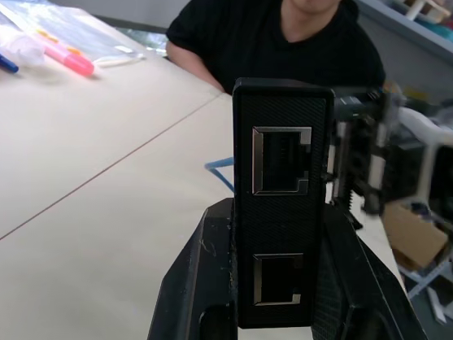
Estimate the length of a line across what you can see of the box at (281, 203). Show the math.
Real size ≈ 2.0 cm
Opposite edges: (234, 203), (324, 203)
Size in pixels = 324 - 234 = 90 px
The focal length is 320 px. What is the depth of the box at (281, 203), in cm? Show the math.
Depth = focal length × real size / size in pixels = 320 × 2.0 / 90 = 7.1 cm
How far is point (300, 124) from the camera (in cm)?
7.0
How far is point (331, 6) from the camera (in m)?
0.68
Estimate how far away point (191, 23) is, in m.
0.78
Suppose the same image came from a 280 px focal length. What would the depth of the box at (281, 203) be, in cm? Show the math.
Depth = focal length × real size / size in pixels = 280 × 2.0 / 90 = 6.2 cm
